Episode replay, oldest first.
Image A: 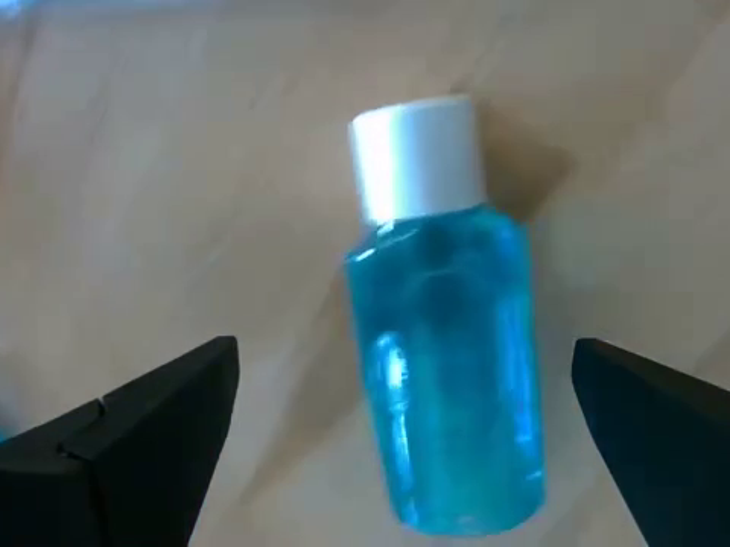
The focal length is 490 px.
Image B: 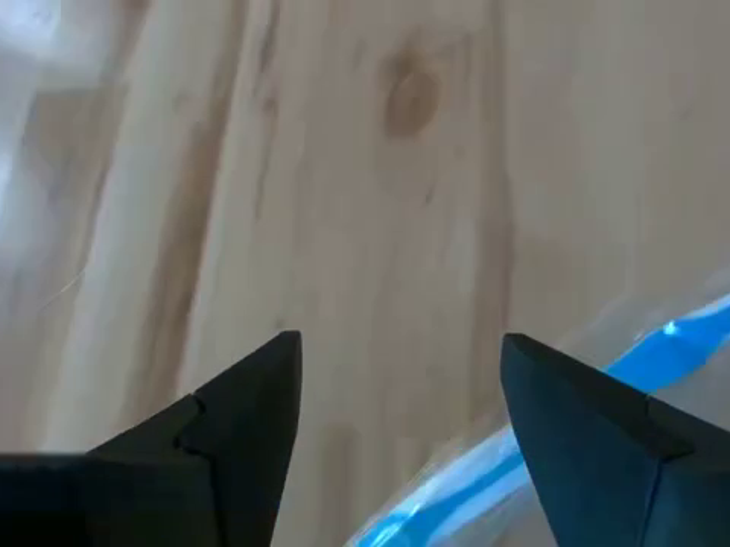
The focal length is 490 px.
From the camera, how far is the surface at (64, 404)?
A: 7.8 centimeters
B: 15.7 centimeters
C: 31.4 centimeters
B: 15.7 centimeters
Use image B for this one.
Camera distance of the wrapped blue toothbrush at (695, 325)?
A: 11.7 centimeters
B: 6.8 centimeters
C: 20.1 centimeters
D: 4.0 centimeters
A: 11.7 centimeters
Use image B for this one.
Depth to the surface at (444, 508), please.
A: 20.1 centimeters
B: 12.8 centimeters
B: 12.8 centimeters
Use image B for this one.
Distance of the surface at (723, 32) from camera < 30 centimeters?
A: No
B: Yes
B: Yes
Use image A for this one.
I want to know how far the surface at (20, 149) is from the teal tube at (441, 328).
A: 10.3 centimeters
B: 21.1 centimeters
A: 10.3 centimeters
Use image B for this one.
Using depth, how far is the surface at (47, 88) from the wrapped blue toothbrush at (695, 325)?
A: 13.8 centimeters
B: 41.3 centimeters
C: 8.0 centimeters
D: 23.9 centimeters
D: 23.9 centimeters
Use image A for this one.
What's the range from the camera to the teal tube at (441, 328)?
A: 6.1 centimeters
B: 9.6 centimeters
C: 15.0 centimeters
B: 9.6 centimeters
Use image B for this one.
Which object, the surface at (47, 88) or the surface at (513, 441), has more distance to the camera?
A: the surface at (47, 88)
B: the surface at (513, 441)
A: the surface at (47, 88)
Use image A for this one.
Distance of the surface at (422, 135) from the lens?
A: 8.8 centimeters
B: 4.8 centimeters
A: 8.8 centimeters
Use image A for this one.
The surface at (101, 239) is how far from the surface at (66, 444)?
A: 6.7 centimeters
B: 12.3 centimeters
A: 6.7 centimeters
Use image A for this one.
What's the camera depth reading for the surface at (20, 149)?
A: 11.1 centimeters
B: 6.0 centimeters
A: 11.1 centimeters
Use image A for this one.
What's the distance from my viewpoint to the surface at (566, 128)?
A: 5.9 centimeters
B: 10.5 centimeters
B: 10.5 centimeters
